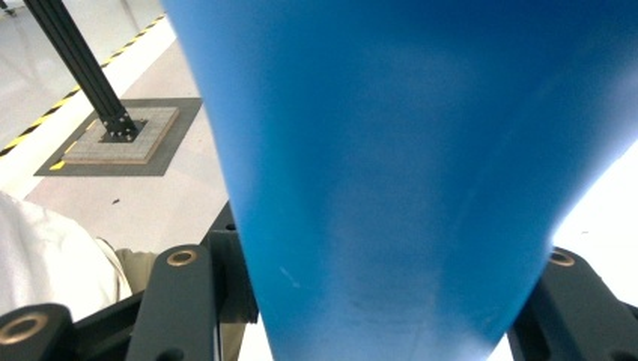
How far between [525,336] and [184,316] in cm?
7.0

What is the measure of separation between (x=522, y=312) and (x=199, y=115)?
6.328 ft

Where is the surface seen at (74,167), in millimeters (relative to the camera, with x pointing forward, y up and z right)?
(1572, 60, -1182)

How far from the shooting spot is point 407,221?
4.9 centimetres

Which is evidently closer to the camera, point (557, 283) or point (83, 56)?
point (557, 283)

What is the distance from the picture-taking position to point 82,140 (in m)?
1.720

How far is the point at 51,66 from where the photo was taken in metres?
2.455

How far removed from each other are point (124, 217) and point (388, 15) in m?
1.529

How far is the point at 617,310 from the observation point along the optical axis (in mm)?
61

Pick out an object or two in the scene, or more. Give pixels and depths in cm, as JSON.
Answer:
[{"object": "blue wall", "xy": [391, 151], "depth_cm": 4.2}]

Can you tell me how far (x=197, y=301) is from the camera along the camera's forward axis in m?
0.063

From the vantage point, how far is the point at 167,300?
63 millimetres

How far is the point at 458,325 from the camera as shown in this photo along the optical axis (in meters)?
0.065

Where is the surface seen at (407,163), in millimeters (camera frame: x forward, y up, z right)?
(43, 2, 12)

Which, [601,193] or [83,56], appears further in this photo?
[83,56]

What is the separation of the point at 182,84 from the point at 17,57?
5.406ft

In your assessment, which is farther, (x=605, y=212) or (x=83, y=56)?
(x=83, y=56)

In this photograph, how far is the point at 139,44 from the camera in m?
2.645
